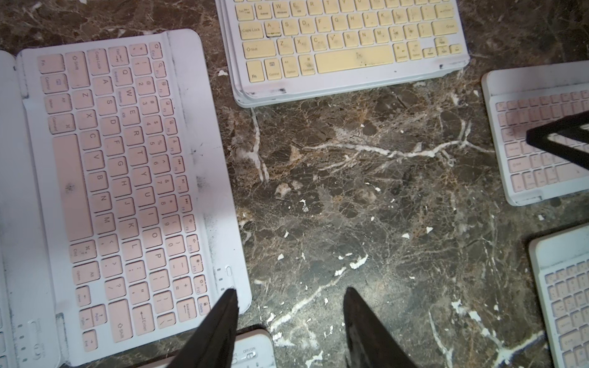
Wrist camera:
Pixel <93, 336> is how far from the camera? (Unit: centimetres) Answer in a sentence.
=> Pixel <93, 336> sits about 16.5 cm away.
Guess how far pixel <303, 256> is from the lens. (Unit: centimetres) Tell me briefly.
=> Maybe 20.4 cm.
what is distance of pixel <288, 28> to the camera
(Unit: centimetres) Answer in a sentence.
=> The depth is 20.2 cm.
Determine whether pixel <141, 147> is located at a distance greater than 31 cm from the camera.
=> No
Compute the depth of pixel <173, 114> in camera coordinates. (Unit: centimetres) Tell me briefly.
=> Approximately 18.7 cm.
